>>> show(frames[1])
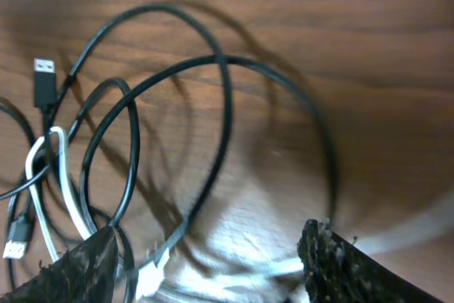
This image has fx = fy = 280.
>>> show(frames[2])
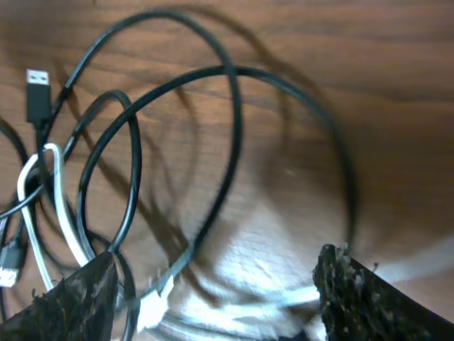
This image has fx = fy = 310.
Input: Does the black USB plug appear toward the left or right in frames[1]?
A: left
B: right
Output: A
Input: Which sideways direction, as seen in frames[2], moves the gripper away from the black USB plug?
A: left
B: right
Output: B
